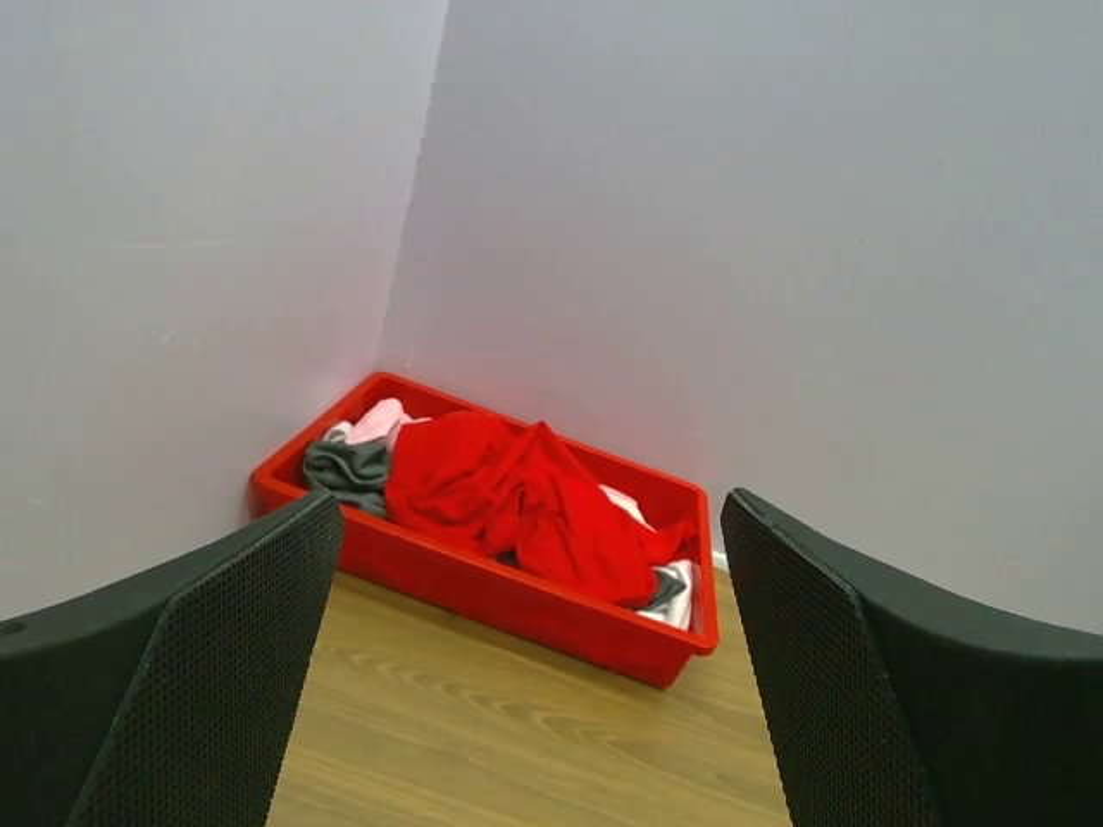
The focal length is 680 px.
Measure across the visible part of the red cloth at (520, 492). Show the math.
Actual span ≈ 32.2 cm
Opposite edges: (395, 448), (677, 548)
Apparent span = √((677 - 395)² + (548 - 448)²) = 299 px
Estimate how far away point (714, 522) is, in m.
0.861
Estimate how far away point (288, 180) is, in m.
0.486
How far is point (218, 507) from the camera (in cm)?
55.3
